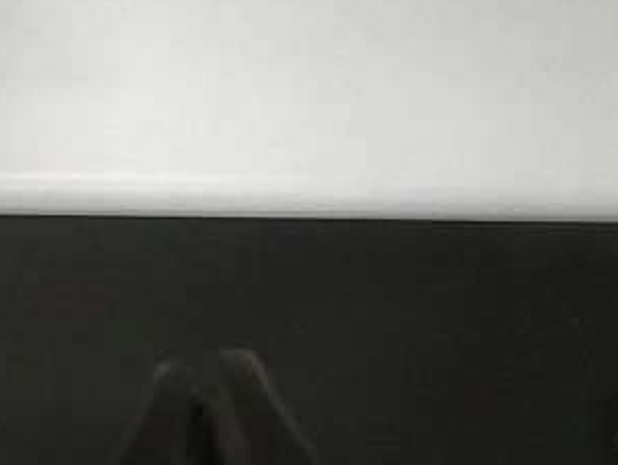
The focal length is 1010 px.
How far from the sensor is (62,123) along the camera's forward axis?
0.362 m

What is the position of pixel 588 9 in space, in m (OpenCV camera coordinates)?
(0.103, -0.084, 0.387)

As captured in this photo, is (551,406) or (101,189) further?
(551,406)

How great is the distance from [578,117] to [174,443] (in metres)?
0.307

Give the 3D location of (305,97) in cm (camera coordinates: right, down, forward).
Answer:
(-0.1, -5.0, 37.0)

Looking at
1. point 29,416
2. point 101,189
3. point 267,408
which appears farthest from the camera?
point 29,416

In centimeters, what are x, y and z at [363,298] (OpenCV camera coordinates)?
(5.5, 6.7, 106.6)

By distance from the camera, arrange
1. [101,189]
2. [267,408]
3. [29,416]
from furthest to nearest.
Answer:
[29,416]
[101,189]
[267,408]

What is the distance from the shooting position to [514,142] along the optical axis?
0.369 metres

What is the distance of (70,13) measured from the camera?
1.228 feet

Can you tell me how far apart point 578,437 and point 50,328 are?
1.768 ft

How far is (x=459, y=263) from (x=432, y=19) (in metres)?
0.712

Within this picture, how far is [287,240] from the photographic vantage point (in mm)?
1073

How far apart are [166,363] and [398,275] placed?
0.844ft

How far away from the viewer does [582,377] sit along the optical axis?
104.9 centimetres

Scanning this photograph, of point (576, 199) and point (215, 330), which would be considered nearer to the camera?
point (576, 199)

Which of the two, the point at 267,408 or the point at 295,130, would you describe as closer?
the point at 267,408

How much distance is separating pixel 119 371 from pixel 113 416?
0.045 m

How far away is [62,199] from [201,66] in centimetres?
7.2

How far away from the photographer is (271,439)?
9.3 cm

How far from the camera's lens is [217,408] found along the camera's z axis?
0.099 meters

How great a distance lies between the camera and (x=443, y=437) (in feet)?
3.388

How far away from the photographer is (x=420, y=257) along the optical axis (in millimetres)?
1078
